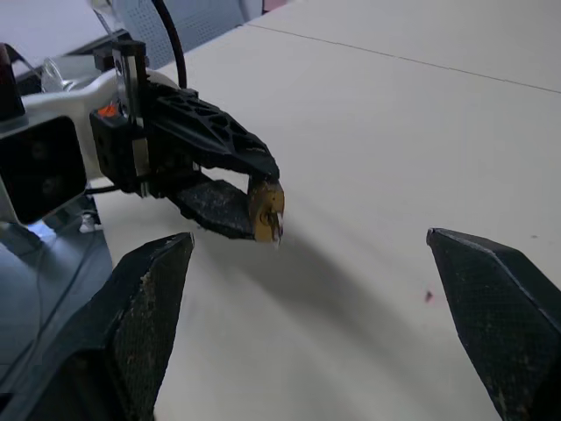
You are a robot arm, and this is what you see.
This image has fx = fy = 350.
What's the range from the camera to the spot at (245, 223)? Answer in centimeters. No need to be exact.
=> 15cm
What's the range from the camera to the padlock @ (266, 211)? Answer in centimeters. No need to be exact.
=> 13cm
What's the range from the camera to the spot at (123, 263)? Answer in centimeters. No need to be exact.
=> 7cm
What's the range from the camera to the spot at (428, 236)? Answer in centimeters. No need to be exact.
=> 10cm
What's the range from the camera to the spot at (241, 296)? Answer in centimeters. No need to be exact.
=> 23cm
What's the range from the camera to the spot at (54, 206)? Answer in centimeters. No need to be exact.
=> 16cm
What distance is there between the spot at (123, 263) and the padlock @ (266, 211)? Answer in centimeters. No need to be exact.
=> 7cm
